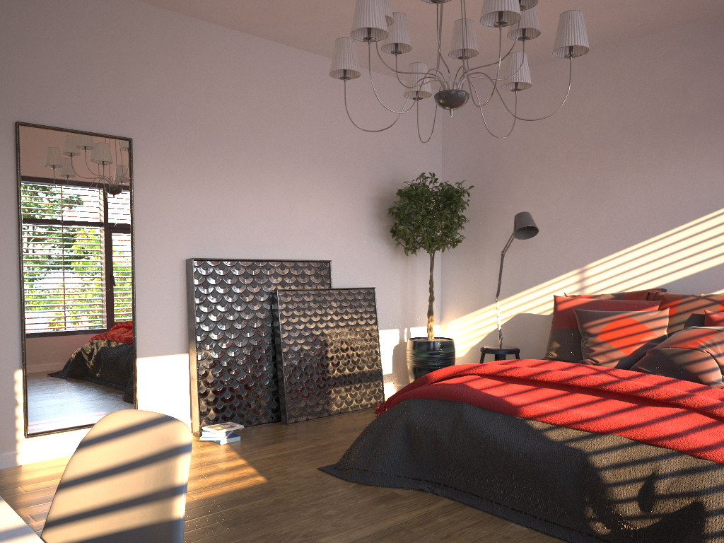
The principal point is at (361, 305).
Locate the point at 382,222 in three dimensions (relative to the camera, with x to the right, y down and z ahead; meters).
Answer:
(0.18, -0.76, 5.66)

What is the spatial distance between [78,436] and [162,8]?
113 inches

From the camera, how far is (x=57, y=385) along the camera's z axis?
3.83 m

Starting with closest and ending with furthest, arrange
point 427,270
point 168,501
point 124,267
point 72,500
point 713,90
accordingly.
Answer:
point 168,501, point 72,500, point 124,267, point 713,90, point 427,270

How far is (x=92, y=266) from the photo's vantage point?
3949 mm

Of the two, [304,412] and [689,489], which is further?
[304,412]

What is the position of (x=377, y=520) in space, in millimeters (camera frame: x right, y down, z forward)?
(73, 988, 2890)

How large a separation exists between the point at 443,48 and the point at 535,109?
1.02 meters

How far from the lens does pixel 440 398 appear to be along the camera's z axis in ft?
11.1

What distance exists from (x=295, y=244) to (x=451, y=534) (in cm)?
288

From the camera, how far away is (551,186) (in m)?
5.31

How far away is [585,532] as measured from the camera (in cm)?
264

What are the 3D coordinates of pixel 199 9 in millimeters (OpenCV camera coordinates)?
(-1094, -1999, 4221)

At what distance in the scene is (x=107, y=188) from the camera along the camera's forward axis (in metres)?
3.99

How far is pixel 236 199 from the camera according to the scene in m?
4.64

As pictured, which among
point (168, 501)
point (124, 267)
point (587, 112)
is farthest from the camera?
point (587, 112)

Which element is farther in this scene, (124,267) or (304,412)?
(304,412)

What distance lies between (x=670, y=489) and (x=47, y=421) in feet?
11.1

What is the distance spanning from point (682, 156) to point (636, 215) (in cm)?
51

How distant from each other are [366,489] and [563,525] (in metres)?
1.02

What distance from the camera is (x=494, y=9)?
2408 millimetres

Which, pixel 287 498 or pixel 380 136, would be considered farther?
pixel 380 136

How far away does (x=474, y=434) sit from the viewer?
3.07 meters
